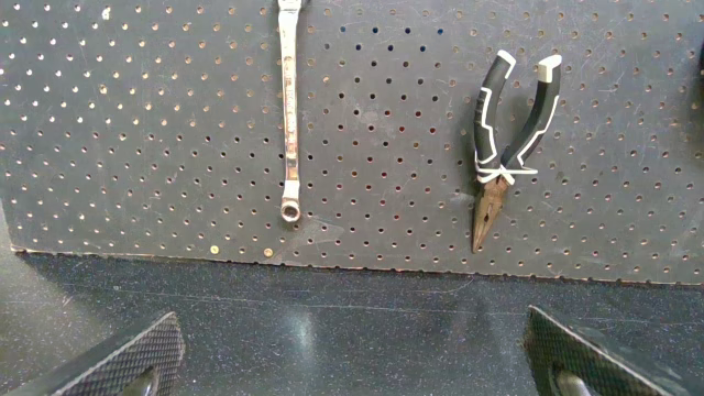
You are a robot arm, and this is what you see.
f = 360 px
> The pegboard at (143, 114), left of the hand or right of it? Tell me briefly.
Relative to my fingers, the pegboard at (143, 114) is on my left.
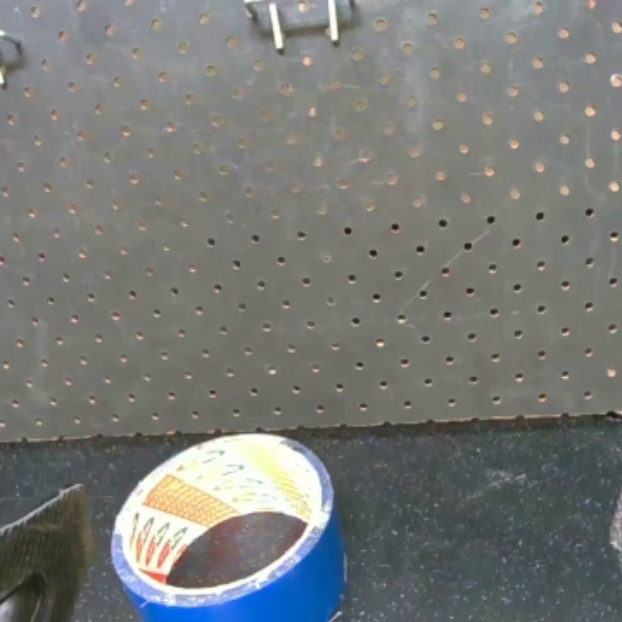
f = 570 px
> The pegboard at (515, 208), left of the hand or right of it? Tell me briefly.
Relative to my fingers, the pegboard at (515, 208) is on my right.
